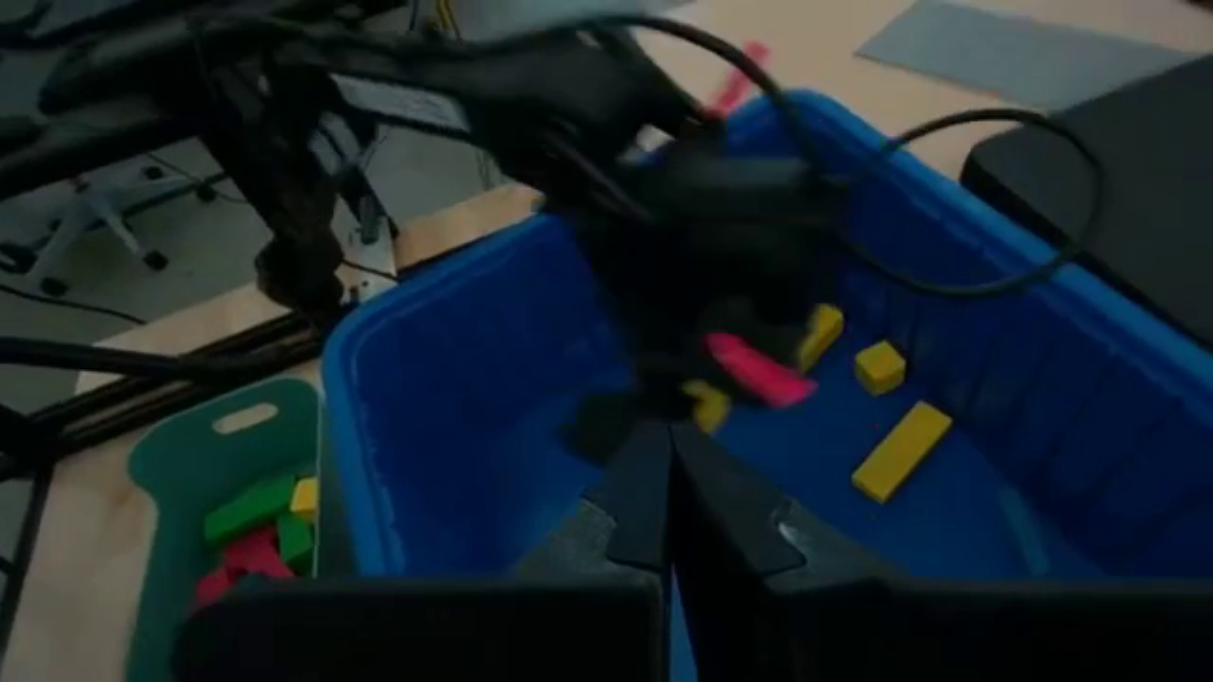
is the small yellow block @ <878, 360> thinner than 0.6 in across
No
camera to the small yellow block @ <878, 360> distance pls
About 20.8 in.
